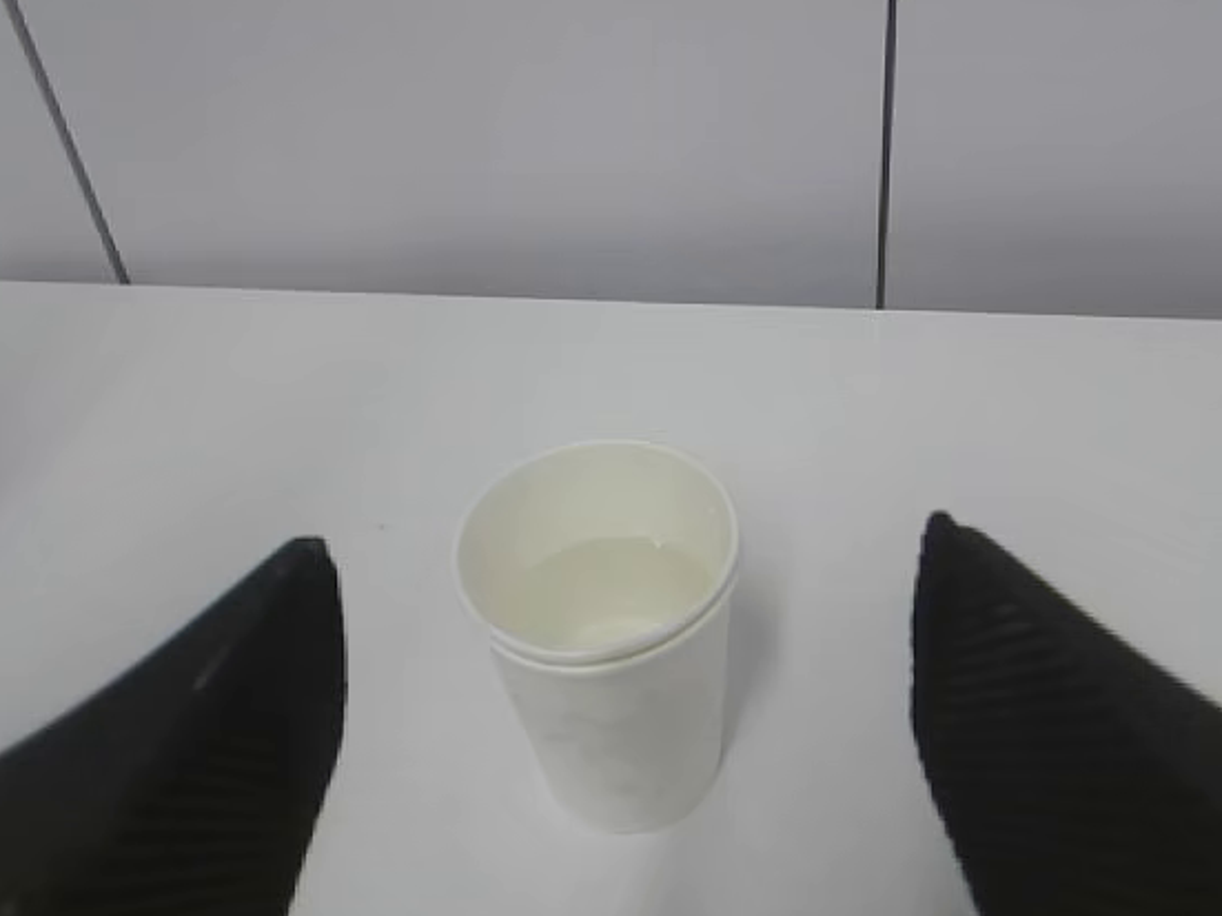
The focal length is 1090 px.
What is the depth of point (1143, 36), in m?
0.449
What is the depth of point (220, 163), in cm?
56.0
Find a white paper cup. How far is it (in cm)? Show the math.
Location: (595, 560)
Edges: (597, 444), (597, 826)
Apparent size = 826 - 444 = 382 px
Real size: about 10.4 cm
Distance = focal length * real size / apparent size = 1090 * 10.4 / 382 = 29.7 cm
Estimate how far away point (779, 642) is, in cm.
35.1
